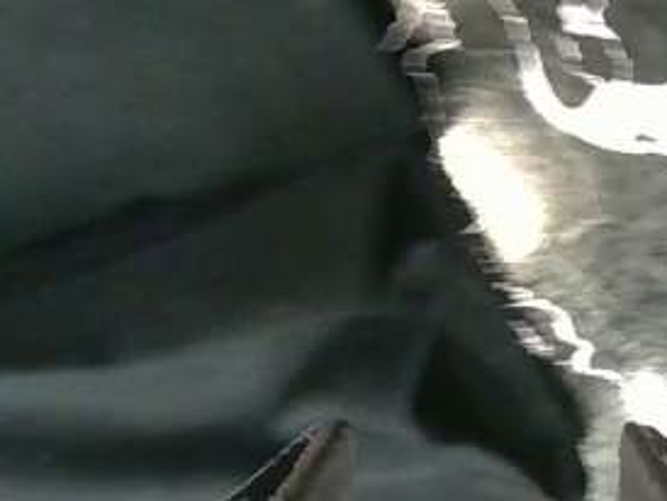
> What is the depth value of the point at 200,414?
The camera is 217mm from the point at 200,414.
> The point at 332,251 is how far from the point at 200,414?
~58mm
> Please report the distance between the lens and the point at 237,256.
188mm from the camera.
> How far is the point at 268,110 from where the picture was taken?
Its depth is about 172mm.
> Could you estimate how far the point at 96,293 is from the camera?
It's roughly 199mm from the lens.
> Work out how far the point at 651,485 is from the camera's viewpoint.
The depth is 113mm.
